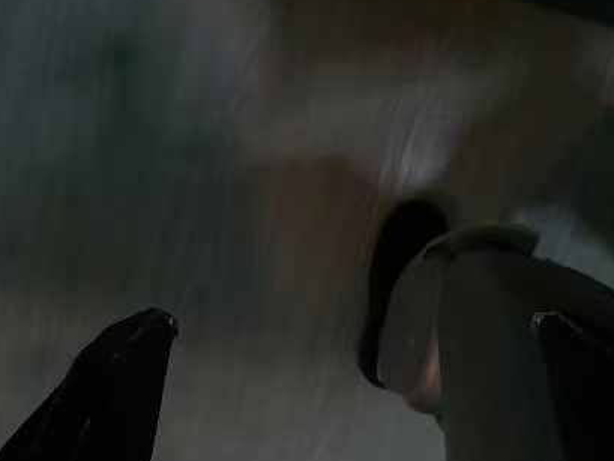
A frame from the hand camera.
Please report the distance between the lens and the wood floor seen at (53, 132). Use centimeters. Number only.
=> 59.3
Compute the depth of point (515, 135) in camera coordinates. Use centimeters. Number only.
=> 56.7
For this image, is point (439, 158) less than 30 cm away from the camera? Return a boolean.
=> false
How far is point (509, 39) from me, looking through this camera? Use centimeters. Number only.
=> 55.5
camera to point (126, 156) distance pls
Use centimeters. Number only.
=> 59.0
Straight-line distance, the wood floor seen at (53, 132) to point (509, 39)? Use centimeters. Number only.
=> 43.3
What distance is point (346, 389) from the camera at? Use centimeters. Number only.
=> 61.1
How far from the camera would you say point (379, 452) is? Use centimeters. Number only.
=> 61.8
